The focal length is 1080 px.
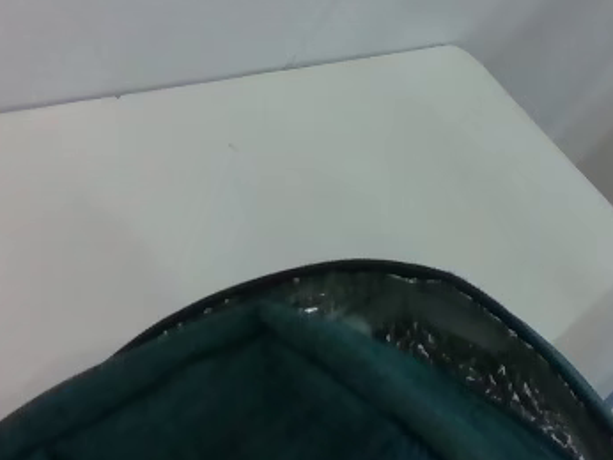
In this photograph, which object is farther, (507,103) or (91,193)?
(507,103)

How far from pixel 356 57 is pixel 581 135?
0.922m

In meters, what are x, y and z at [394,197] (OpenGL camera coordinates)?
(0.054, 0.020, -0.656)

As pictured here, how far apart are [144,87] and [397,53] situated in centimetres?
25.7

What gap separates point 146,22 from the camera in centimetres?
52.0

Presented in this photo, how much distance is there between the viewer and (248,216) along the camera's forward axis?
0.561 meters

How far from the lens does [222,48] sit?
0.593 m

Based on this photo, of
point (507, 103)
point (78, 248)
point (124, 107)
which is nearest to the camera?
point (78, 248)

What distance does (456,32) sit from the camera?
0.819 metres

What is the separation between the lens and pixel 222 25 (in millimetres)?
572

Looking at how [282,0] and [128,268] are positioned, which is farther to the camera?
[282,0]

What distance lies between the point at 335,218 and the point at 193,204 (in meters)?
0.096

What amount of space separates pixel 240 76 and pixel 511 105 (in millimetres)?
282

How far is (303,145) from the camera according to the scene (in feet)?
2.077

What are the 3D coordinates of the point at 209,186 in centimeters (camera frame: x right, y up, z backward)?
(-5.0, 2.2, -55.9)

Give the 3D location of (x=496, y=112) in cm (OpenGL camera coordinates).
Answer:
(14.5, 9.0, -81.6)

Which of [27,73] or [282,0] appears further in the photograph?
[282,0]

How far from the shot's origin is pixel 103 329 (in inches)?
18.01

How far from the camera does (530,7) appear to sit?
887 mm

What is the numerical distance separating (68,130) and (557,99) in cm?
83.4

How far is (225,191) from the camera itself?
0.565 metres

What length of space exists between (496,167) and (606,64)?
22.56 inches

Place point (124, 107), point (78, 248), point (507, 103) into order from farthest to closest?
point (507, 103), point (124, 107), point (78, 248)
